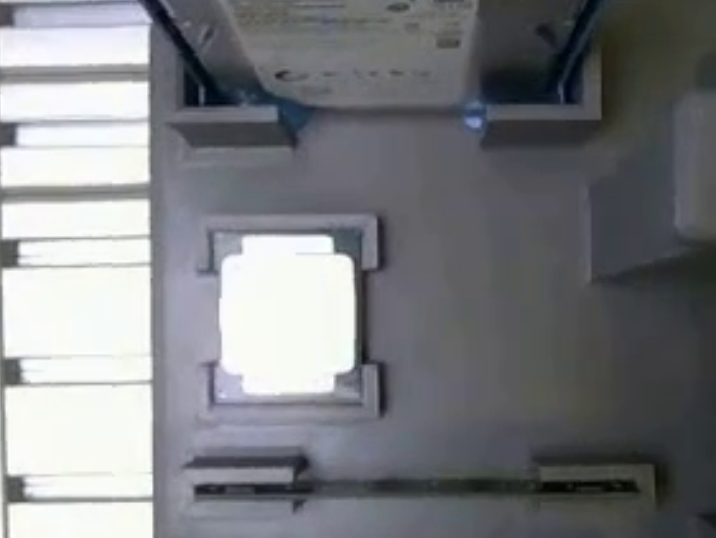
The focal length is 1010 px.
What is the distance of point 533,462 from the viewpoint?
1.046ft

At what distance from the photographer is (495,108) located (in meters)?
0.292

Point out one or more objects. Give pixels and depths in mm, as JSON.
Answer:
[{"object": "square silver processor", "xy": [289, 314], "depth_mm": 314}, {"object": "grey holder tray", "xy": [436, 274], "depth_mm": 325}]

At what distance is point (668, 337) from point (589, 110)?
8.1 centimetres

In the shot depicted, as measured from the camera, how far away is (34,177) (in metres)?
0.345

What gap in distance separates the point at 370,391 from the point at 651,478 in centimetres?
9.0

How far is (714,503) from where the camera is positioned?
31.4cm

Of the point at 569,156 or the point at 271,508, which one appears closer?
the point at 271,508

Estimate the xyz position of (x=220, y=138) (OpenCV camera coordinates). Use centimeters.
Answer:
(-4.3, -4.0, 32.0)

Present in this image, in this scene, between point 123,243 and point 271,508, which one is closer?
point 271,508

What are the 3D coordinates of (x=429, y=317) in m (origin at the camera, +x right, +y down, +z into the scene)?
(0.023, 0.016, 0.324)

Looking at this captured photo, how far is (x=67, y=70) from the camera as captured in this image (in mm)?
347

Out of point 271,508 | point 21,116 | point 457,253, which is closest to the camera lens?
point 271,508

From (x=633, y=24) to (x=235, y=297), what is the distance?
15.7cm

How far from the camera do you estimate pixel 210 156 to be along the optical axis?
1.093 ft

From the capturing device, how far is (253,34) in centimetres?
25.2

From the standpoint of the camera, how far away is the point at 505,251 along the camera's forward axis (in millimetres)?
324

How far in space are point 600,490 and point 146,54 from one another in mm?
205
